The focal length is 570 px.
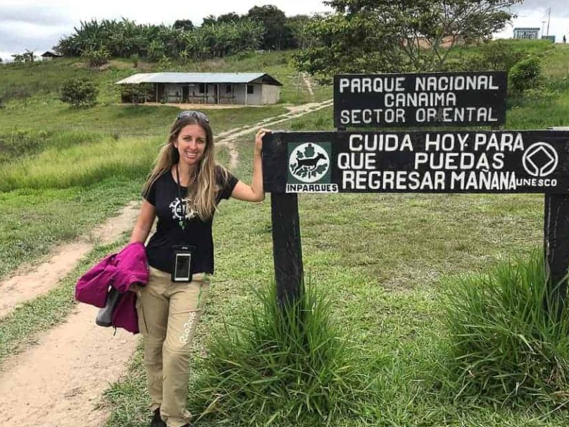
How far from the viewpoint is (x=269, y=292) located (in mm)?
3226

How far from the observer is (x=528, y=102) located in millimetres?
21508

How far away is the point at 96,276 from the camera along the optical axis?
278cm

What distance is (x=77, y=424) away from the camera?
3.14 meters

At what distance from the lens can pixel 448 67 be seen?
2317 centimetres

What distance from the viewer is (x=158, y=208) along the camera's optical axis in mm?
2746

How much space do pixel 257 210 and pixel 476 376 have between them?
6.24 m

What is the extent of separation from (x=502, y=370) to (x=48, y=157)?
1533 cm

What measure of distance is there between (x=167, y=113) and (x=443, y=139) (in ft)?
104

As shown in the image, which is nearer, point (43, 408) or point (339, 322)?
point (43, 408)

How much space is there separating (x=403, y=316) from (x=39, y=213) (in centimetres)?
668

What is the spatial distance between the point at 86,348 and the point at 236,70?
50.3 meters

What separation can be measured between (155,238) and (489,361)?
185cm

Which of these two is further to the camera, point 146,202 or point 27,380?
point 27,380

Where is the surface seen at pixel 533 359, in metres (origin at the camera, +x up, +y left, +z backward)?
(-0.75, -1.28, -2.92)

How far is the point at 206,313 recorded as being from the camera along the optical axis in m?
4.55

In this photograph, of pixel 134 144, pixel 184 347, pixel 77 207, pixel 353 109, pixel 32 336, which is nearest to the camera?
pixel 184 347

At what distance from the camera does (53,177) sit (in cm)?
1262

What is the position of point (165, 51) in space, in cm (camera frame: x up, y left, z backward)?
(1756, 1282, -6128)

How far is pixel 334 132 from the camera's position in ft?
9.85

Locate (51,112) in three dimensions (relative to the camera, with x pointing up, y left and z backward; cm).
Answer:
(671, 1544, -3771)

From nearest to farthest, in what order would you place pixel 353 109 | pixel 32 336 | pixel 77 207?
pixel 353 109
pixel 32 336
pixel 77 207
